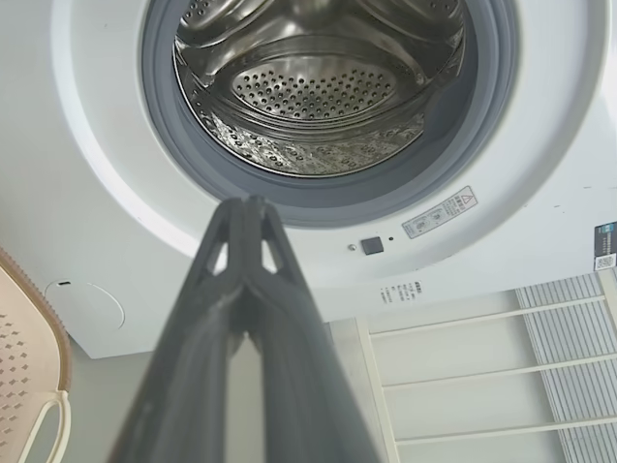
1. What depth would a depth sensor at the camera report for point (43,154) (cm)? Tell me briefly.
In camera coordinates, point (43,154) has a depth of 47.8 centimeters.
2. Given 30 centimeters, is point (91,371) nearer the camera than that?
No.
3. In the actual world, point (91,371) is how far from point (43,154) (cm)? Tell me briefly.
The distance separating point (91,371) and point (43,154) is roughly 41.5 centimeters.
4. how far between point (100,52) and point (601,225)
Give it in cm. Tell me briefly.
Measured point to point, point (100,52) and point (601,225) are 53.7 centimeters apart.
